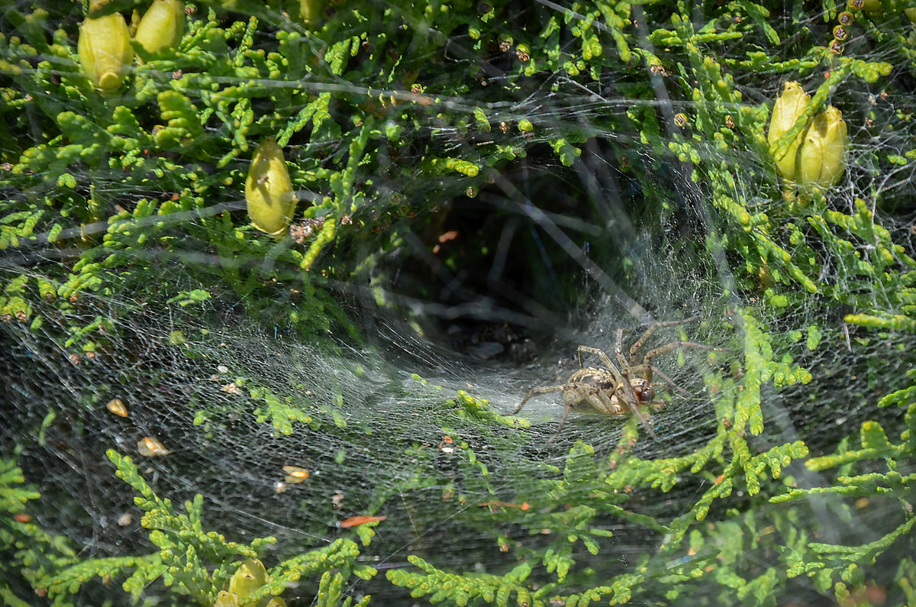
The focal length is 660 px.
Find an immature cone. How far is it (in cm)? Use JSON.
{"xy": [785, 123], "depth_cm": 7.5}
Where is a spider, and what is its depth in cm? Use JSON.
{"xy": [617, 379], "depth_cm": 9.2}
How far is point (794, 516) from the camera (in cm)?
8.4
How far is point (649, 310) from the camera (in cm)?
10.5
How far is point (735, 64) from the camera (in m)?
0.080
